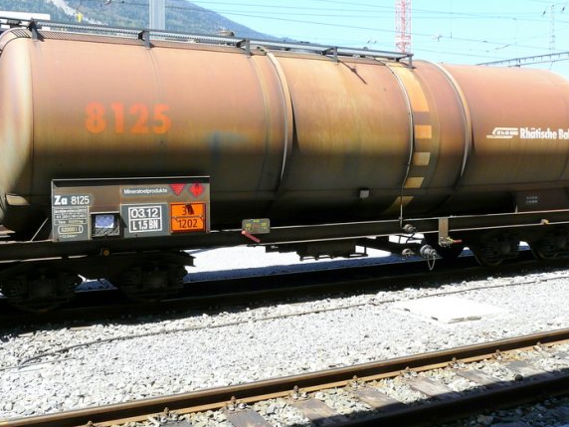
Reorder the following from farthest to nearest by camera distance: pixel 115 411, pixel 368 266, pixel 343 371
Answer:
1. pixel 368 266
2. pixel 343 371
3. pixel 115 411

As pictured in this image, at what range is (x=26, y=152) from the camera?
7096 mm

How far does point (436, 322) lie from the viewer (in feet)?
27.7

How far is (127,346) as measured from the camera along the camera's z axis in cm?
719

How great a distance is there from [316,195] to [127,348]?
363 cm

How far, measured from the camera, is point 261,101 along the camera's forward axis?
843 cm

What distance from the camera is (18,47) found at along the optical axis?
7.37 m

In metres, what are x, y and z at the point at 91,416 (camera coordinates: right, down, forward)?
(-1.59, 1.66, 5.08)

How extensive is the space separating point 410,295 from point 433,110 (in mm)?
2970

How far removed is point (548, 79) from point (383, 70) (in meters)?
3.80

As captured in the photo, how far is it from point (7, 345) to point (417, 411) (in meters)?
4.72

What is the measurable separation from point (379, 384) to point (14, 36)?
19.9ft

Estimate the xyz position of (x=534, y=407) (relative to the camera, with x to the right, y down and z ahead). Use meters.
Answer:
(2.26, 1.75, 5.76)

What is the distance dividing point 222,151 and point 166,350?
2691mm

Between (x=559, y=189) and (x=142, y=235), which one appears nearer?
(x=142, y=235)

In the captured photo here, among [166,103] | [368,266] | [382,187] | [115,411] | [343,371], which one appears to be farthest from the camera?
[368,266]

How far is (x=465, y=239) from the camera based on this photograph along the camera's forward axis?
11208 millimetres

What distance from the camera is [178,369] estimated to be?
6.49 metres

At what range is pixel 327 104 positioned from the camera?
29.4 ft

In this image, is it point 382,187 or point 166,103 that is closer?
point 166,103

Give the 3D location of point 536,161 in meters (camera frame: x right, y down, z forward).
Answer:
(4.50, -0.93, 11.14)

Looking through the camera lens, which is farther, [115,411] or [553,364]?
[553,364]

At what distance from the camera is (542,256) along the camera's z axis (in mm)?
12253
